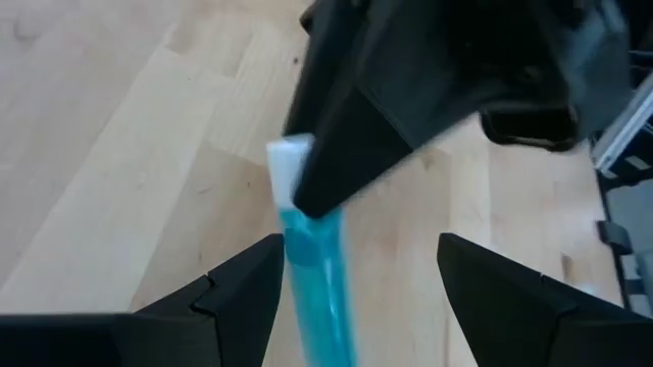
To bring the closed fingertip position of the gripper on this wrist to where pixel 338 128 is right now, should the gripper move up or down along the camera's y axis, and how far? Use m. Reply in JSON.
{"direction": "up", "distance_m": 0.034}

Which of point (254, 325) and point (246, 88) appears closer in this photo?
point (254, 325)

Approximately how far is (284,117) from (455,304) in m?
0.161

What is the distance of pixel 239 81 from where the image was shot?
0.212 metres

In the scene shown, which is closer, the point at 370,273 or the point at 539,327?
the point at 539,327

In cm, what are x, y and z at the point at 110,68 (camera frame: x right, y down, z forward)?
(-11.9, -6.4, 17.7)

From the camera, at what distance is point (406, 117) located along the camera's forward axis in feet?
0.283

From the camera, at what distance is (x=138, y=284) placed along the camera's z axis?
150 millimetres

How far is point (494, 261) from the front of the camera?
0.082 metres

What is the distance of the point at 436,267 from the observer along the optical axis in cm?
23.3

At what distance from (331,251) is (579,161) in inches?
16.28

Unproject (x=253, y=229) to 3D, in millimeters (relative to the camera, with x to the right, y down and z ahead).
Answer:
(-42, 24, 183)

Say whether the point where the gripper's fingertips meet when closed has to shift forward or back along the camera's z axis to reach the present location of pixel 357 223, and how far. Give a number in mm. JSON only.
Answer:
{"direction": "forward", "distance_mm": 107}

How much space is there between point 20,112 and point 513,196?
0.352m

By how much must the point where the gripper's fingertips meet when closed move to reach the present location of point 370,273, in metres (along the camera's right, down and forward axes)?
(0.016, 0.036, 0.098)

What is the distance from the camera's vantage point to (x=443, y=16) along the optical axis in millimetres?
79

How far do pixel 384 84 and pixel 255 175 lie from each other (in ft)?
0.421

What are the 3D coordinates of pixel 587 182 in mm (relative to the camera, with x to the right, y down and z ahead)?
(299, -5, 379)

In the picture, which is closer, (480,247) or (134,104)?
(480,247)

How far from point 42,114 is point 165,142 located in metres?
0.054

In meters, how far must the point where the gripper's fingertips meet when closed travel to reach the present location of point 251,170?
0.106

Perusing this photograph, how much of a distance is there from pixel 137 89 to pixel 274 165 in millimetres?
131

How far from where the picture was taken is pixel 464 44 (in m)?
0.084

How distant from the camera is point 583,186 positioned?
37.1 centimetres

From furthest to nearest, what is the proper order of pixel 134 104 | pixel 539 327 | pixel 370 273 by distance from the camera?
pixel 370 273 > pixel 134 104 > pixel 539 327

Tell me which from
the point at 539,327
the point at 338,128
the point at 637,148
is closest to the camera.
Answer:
the point at 539,327

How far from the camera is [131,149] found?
0.553ft
